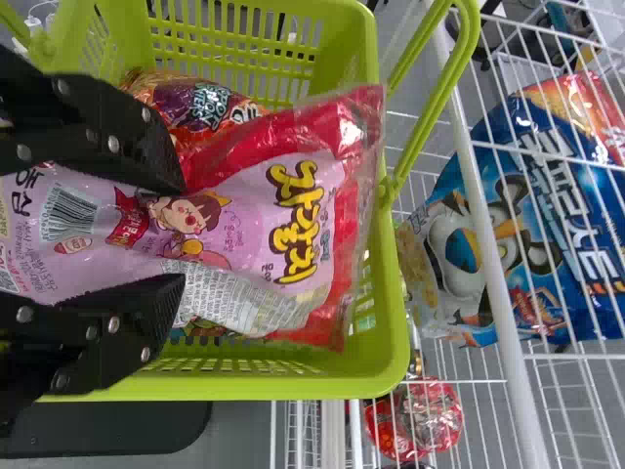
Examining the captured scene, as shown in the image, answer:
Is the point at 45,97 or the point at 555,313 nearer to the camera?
the point at 45,97

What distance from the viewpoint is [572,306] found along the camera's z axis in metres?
0.358

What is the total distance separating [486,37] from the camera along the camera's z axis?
80.15 inches

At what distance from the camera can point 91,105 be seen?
11.4 centimetres

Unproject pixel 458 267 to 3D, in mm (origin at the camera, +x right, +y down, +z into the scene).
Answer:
(168, 42, 457)

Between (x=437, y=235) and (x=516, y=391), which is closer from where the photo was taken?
(x=516, y=391)

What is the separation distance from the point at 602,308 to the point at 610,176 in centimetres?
12.7

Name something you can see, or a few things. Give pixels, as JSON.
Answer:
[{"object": "orange-and-purple bag", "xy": [211, 105]}]

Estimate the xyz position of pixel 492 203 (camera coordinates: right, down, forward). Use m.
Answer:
(0.200, -0.033, 0.436)

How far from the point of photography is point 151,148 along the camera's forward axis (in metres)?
0.143

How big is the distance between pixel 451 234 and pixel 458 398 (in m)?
0.262

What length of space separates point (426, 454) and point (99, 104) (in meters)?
0.609

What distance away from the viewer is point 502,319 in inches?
9.36

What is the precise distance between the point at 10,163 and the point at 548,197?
1.401ft

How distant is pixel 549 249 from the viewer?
375 millimetres

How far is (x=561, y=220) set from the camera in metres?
0.376

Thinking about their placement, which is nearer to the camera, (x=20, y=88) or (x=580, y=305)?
(x=20, y=88)

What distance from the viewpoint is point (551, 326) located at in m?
0.377
